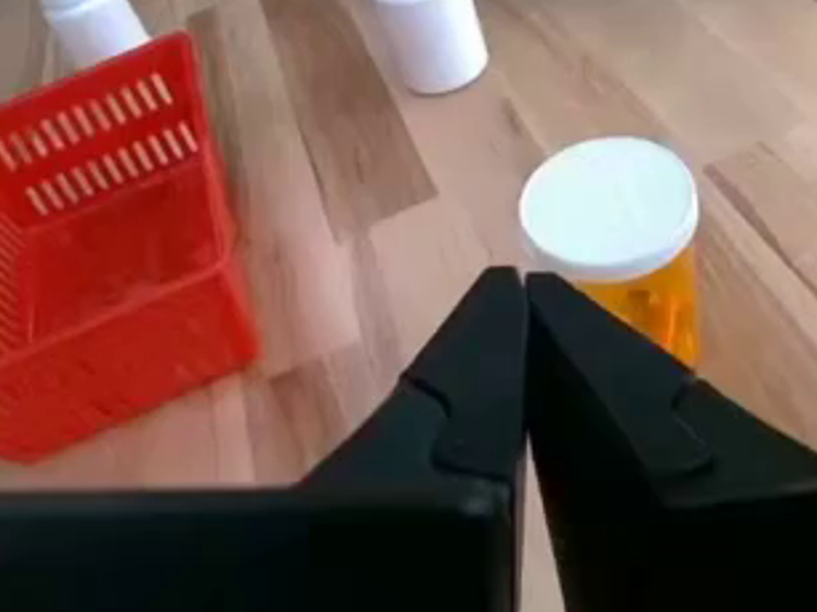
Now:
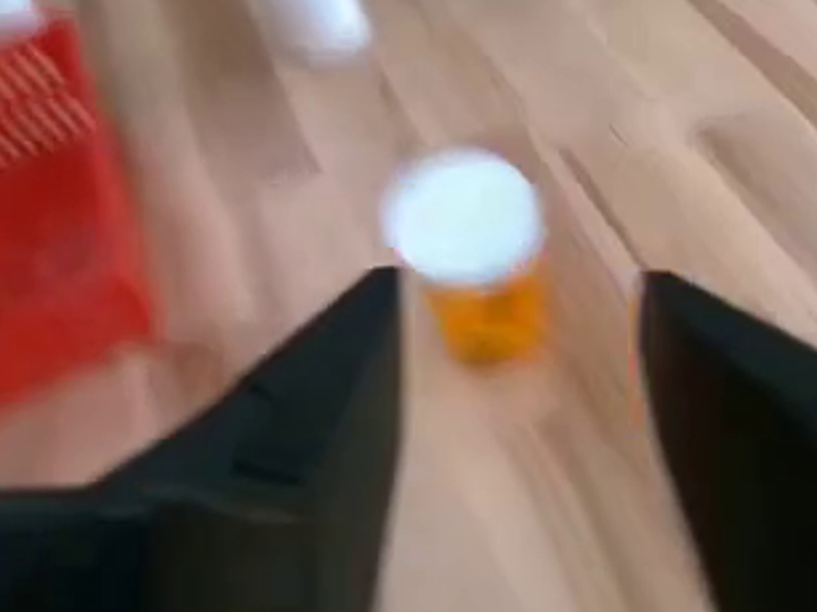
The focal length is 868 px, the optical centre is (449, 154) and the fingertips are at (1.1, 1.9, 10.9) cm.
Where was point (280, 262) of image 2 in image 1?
[390, 287]
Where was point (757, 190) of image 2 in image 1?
out of view
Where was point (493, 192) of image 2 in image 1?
[648, 175]
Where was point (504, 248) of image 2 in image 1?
[660, 238]
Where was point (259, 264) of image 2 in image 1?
[369, 291]
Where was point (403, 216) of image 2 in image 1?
[536, 209]
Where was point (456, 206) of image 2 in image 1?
[602, 190]
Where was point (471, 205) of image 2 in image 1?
[621, 189]
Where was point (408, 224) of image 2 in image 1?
[543, 216]
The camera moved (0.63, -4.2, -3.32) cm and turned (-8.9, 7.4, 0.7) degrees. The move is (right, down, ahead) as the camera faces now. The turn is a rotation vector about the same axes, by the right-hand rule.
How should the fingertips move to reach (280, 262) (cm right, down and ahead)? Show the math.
Match in image 1: (390, 287)
Lens distortion: small
Corrected for the turn = (390, 287) rotated by (8.9, -7.4, -0.7) degrees = (278, 153)
Shift in y = 153 - 262 = -109 px
Pixels from centre = 153 - 154 = -1 px
Depth = (focal length · move down - pixels from centre · move ahead) / shift = (868 · (-4.2) - (-1) · (-3.32)) / (-109) = (-3645.6 - 3.32) / (-109) = -3648.92 / (-109) = 33.5 cm
Right of the camera = (x - centre x) · depth / focal length = (280 - 449) · 33.5 / 868 = -6.5 cm
Down from the camera = (y - centre y) · depth / focal length = (262 - 154) · 33.5 / 868 = 4.2 cm
From the fingertips = (right, down, depth) - fingertips = (-6.5, 4.2, 33.5) - (1.1, 1.9, 10.9) = (-7.6, 2.3, 22.6) cm
Between the fingers? no
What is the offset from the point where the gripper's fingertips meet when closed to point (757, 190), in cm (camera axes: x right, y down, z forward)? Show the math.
Match in image 1: out of view, so can't triangulate
Depth ≈ 31.8 cm
Right of the camera = (x - centre x) · depth / focal length = (757 - 449) · 31.8 / 868 = 11.3 cm
Down from the camera = (y - centre y) · depth / focal length = (190 - 154) · 31.8 / 868 = 1.3 cm
From the fingertips = (right, down, depth) - fingertips = (11.3, 1.3, 31.8) - (1.1, 1.9, 10.9) = (10.2, -0.6, 20.9) cm
Between the fingers? no
